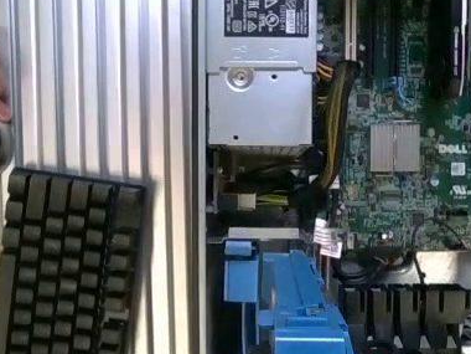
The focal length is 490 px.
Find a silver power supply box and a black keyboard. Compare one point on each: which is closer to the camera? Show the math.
Silver power supply box: at (262, 11), depth ≈ 29.2 cm
Black keyboard: at (72, 229), depth ≈ 43.5 cm
Comparison: 29.2 < 43.5
Answer: silver power supply box
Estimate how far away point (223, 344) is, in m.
0.366
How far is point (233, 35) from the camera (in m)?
0.292
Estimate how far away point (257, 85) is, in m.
0.295
